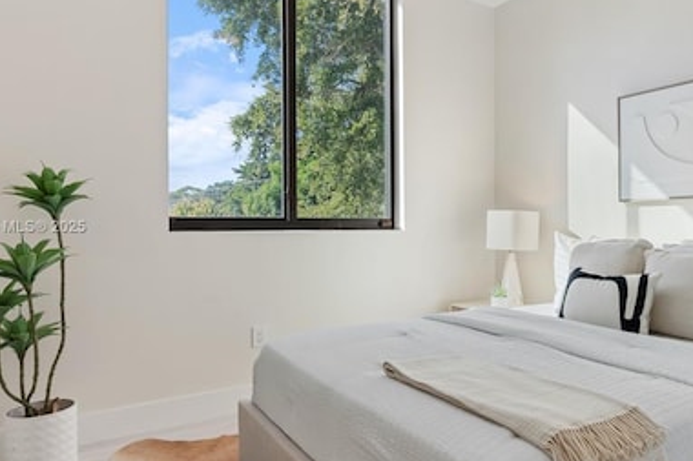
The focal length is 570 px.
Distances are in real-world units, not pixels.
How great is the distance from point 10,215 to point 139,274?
600 mm

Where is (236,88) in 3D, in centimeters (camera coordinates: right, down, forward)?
(-62, -84, 348)

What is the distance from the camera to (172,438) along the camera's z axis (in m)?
2.92

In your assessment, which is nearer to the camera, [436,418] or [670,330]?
[436,418]

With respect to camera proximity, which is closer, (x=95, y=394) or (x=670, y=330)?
(x=670, y=330)

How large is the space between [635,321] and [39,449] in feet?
8.00

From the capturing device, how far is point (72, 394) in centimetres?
293

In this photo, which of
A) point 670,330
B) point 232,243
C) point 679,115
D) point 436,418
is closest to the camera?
point 436,418

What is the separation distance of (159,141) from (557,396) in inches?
97.4

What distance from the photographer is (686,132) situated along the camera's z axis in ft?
8.75

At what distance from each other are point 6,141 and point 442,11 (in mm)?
2719

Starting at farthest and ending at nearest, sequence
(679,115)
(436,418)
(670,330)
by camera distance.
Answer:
(679,115)
(670,330)
(436,418)

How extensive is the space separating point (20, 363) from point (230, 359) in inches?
41.0

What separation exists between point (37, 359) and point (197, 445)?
0.77 meters

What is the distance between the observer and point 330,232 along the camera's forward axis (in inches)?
142

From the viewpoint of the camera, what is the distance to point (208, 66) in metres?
3.42

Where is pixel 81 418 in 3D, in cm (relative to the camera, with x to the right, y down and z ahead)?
(-122, 89, 291)

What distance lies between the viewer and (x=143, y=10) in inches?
121

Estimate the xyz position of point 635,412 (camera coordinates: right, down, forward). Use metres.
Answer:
(0.64, 0.40, 1.17)

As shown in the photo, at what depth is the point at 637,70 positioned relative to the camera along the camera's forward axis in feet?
9.75

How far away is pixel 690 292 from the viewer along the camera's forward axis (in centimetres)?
201

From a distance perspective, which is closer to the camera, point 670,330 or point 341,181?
point 670,330

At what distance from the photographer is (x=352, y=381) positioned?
5.52ft
